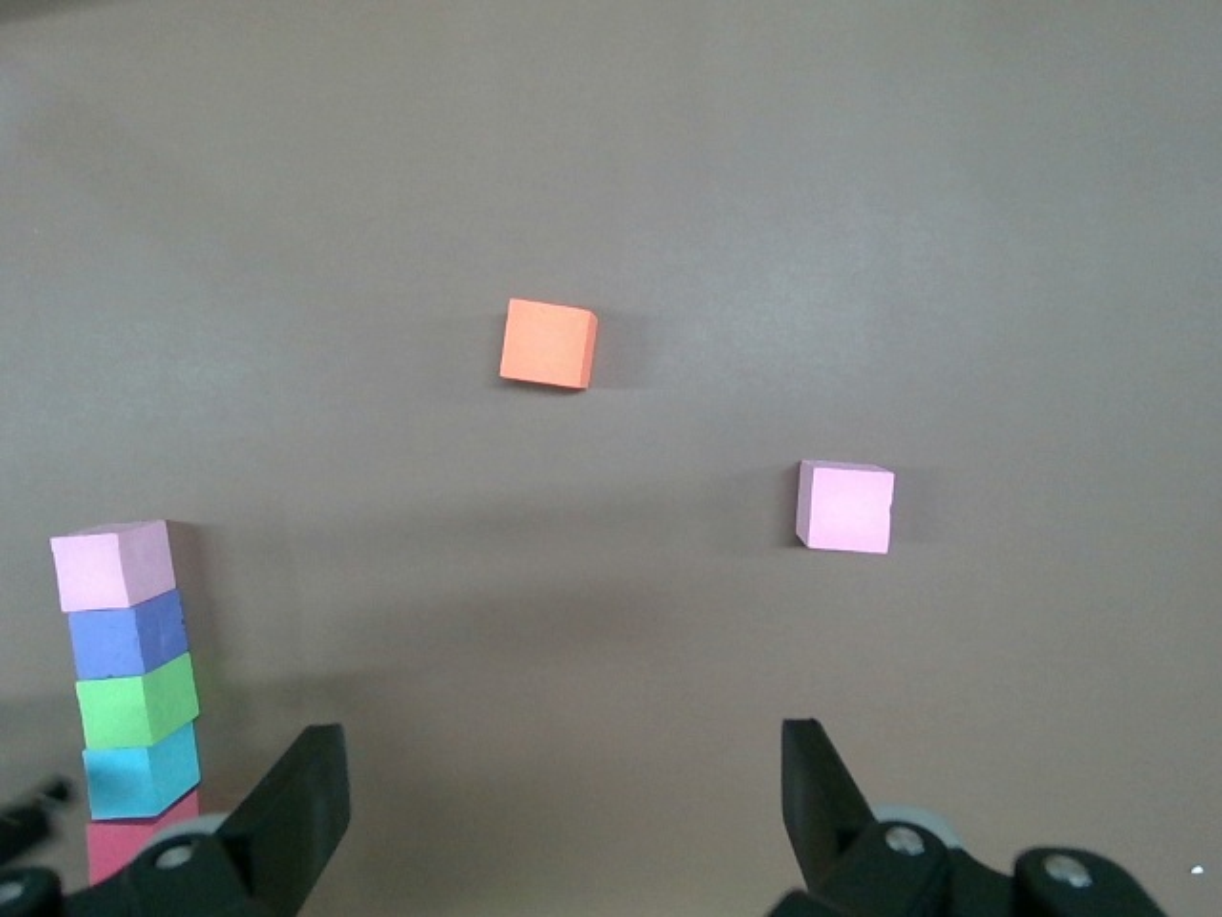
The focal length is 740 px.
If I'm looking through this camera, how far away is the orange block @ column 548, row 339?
The depth of the orange block @ column 548, row 339 is 0.556 m.

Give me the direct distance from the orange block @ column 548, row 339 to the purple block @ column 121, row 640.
The vector from the orange block @ column 548, row 339 to the purple block @ column 121, row 640 has a length of 0.427 m.

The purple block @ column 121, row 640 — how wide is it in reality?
Width-wise, the purple block @ column 121, row 640 comes in at 0.055 m.

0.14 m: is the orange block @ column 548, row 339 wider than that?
No

